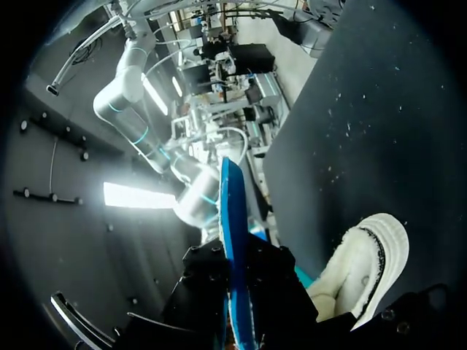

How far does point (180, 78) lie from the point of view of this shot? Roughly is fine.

Around 4.5 m.

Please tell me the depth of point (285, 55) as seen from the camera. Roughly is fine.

The depth is 1.3 m.

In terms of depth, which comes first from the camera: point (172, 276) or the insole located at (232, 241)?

The insole located at (232, 241), by the look of it.

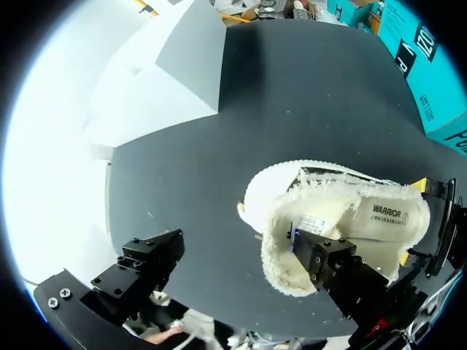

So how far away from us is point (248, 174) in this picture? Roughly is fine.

About 0.2 m.

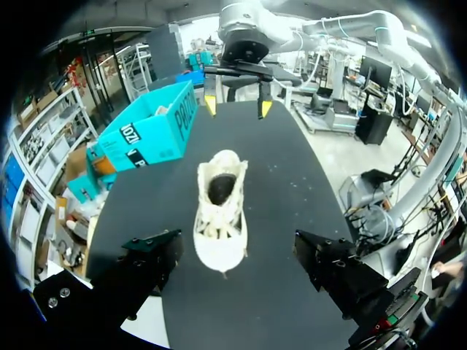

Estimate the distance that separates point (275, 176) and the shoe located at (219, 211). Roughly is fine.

Roughly 0.2 m.

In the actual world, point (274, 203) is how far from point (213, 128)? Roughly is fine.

Roughly 0.4 m.

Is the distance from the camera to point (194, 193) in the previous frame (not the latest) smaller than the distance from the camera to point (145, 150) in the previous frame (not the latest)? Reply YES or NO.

YES

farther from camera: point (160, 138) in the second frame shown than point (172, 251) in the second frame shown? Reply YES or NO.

YES

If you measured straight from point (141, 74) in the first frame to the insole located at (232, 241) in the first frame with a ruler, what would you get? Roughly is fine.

It comes to 0.6 m.

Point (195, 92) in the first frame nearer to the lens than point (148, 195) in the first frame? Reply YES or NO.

YES

